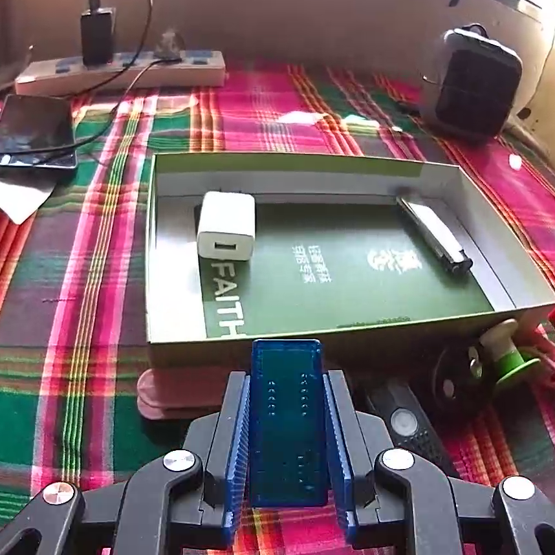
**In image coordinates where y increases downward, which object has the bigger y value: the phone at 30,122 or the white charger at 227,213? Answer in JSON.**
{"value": "the white charger"}

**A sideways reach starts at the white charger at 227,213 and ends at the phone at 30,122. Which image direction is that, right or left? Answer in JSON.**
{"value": "left"}

